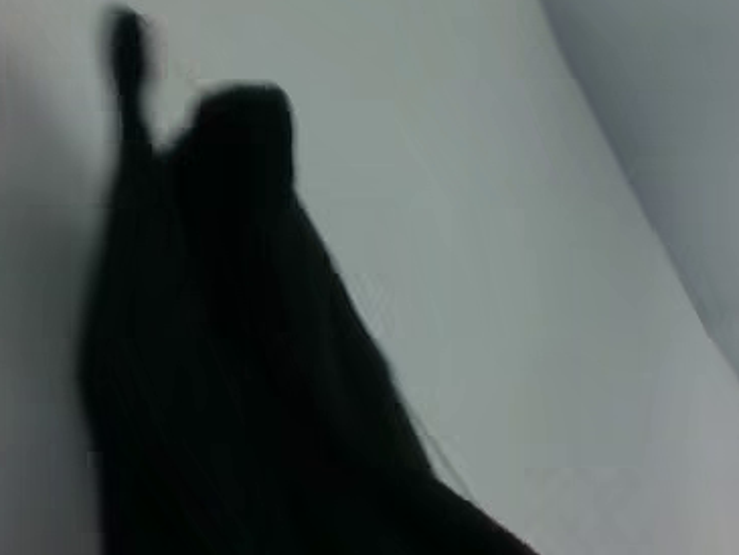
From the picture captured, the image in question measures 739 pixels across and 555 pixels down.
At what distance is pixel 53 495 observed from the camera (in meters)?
0.234

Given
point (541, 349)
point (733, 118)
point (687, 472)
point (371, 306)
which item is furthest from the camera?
point (733, 118)

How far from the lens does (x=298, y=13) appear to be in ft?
1.533

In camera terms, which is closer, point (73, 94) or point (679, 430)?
point (73, 94)

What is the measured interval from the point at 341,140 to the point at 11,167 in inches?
8.03

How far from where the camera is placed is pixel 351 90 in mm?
485

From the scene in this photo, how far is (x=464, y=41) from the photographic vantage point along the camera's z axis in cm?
68.5

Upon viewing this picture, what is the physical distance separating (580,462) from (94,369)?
34.7 cm

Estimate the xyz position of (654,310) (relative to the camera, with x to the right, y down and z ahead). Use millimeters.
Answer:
(194, 23, 870)

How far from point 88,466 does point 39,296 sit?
3.7 cm

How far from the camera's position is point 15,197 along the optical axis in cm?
25.9

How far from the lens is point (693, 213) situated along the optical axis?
1.098 metres

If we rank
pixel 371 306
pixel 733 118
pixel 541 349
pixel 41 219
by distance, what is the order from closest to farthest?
pixel 41 219 < pixel 371 306 < pixel 541 349 < pixel 733 118

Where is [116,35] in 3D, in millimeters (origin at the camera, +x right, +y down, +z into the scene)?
(-67, -65, 327)

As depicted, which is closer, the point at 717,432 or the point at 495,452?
the point at 495,452

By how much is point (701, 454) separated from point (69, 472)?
638 mm

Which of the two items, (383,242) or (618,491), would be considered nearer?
(383,242)

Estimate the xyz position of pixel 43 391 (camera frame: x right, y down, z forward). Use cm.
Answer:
(-6.5, 2.3, 24.3)

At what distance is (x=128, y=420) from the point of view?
0.264 metres

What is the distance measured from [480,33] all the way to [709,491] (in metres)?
0.316

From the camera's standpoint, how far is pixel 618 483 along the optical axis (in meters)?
0.610

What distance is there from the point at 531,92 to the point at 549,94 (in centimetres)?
5.3

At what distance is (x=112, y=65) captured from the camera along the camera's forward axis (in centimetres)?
32.1
